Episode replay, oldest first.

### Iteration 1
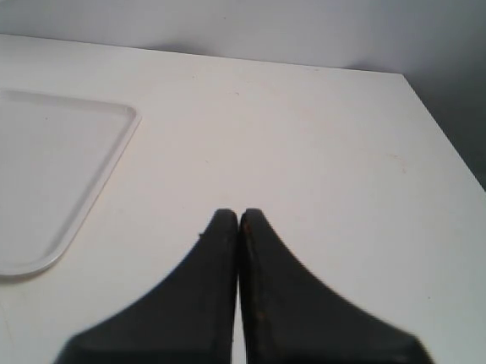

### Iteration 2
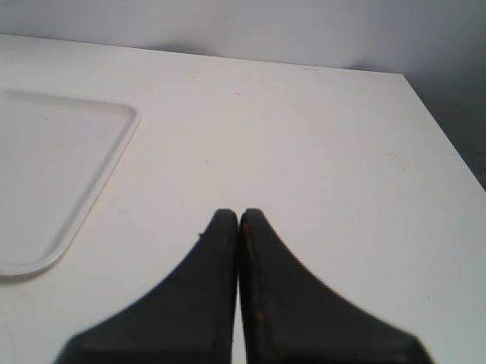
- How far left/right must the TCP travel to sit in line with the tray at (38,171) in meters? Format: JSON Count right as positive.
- {"right_m": -0.187}
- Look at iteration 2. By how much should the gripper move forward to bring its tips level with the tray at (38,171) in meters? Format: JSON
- {"value_m": 0.277}
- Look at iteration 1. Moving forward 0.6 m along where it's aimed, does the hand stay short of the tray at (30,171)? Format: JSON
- {"value": false}
